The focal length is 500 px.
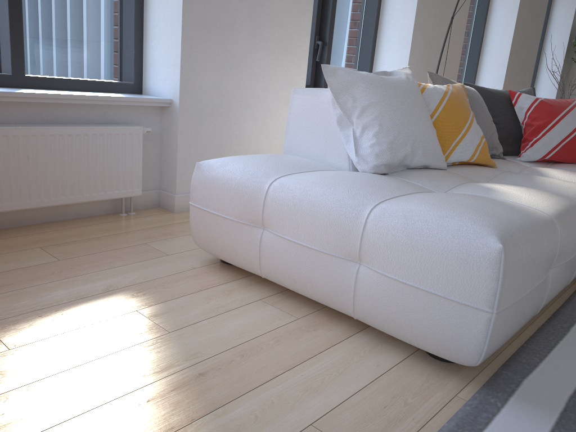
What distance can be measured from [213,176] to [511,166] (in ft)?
5.16

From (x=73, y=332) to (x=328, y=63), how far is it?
121 inches

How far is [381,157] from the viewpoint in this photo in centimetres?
195

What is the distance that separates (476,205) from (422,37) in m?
3.17

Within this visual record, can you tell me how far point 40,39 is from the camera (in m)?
2.45

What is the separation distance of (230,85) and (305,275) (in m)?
1.53

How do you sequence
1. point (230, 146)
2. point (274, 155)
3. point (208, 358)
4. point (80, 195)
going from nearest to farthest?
point (208, 358)
point (274, 155)
point (80, 195)
point (230, 146)

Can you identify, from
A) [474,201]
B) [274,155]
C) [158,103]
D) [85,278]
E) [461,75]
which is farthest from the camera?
[461,75]

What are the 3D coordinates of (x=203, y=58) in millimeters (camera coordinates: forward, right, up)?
(2627, -446, 831)

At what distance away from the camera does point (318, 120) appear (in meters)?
2.18

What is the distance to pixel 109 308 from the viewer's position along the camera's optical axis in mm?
1582

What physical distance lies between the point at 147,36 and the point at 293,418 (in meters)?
2.24

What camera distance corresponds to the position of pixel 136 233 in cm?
232

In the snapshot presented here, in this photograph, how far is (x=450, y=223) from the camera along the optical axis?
4.40 feet

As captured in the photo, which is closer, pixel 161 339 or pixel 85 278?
pixel 161 339

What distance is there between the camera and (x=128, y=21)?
269cm

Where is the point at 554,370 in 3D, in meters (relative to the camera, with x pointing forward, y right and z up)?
(1.44, 0.77, -0.45)

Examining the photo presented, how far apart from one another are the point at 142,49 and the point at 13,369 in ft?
6.49

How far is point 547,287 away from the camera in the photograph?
5.30ft

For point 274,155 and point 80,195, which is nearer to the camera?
point 274,155

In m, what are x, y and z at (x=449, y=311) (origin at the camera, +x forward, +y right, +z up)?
(1.31, 0.43, -0.25)

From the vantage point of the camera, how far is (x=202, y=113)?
8.90 feet

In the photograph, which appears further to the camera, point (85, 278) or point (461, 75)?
point (461, 75)
